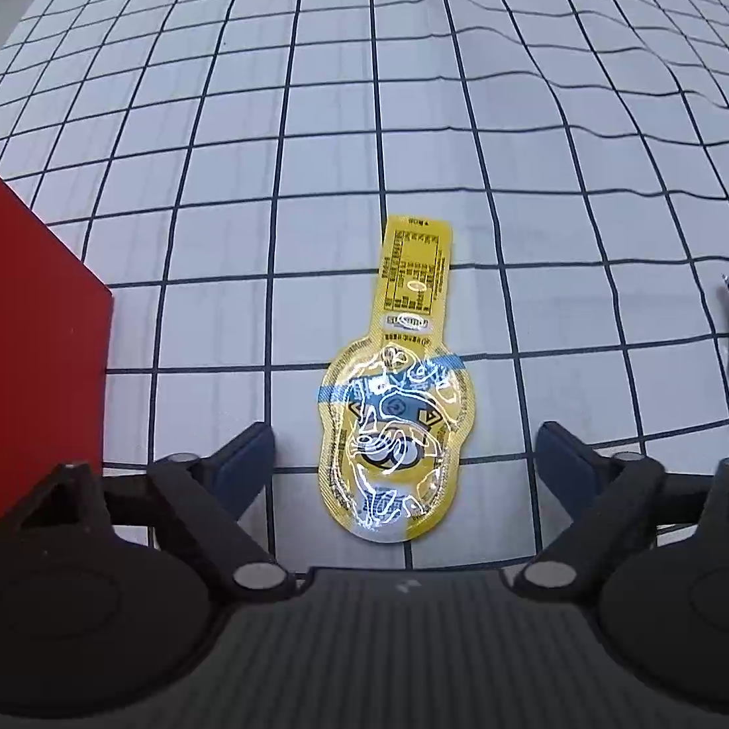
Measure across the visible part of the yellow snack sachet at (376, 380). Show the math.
Physical size ≈ 5.1 cm
Endpoints: (323, 380), (470, 380)
Size in the image = 470 - 323 = 147 px
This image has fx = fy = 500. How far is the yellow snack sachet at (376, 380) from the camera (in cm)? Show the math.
Depth = focal length · physical size / size in the image = 500 · 5.1 / 147 = 17.3 cm
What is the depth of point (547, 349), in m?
0.186
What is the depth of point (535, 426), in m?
0.174
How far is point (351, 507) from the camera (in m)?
0.151
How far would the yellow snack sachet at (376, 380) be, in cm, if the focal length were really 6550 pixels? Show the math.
Depth = focal length · physical size / size in the image = 6550 · 5.1 / 147 = 227.2 cm
